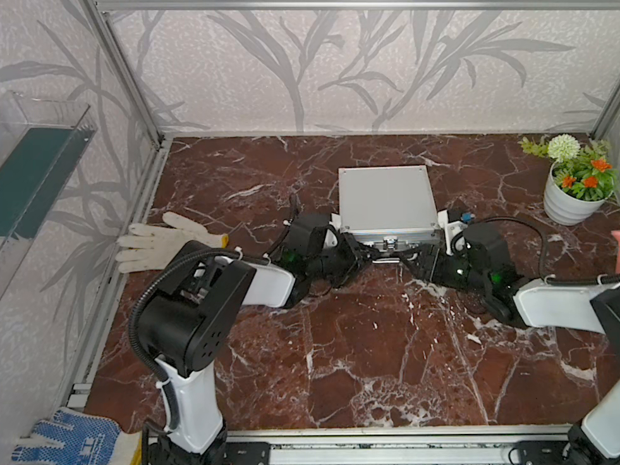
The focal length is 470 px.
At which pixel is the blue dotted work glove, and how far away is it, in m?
(78, 452), 0.765 m
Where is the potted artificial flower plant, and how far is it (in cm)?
(580, 178), 94.6 cm
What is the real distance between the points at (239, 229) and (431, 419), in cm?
55.7
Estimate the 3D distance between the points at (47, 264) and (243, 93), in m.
0.564
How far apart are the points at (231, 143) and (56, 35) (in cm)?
45.4
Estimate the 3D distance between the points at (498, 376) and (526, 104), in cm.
68.9
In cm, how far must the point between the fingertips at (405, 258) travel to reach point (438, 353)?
18.6
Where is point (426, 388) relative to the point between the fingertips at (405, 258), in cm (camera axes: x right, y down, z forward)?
3.0, 21.8, -8.8
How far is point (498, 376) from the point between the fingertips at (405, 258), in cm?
26.9
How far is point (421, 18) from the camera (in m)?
1.020
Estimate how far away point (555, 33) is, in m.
1.057
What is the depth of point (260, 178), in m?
1.146
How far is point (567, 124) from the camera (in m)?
1.258
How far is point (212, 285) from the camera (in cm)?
56.8
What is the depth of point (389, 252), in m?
0.976
